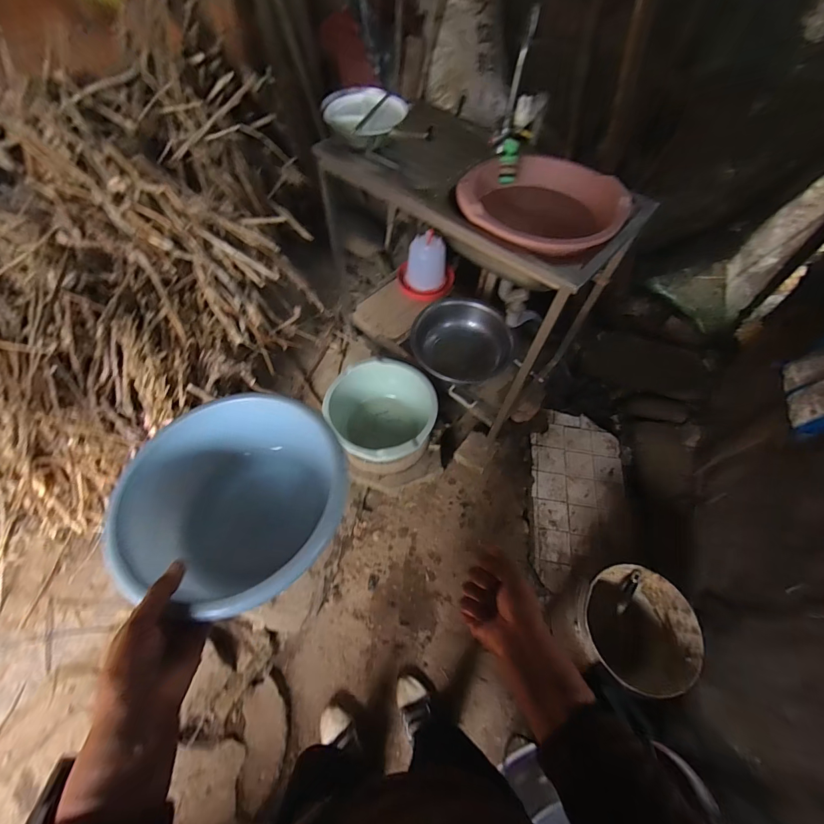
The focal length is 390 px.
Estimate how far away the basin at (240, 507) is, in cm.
48.1
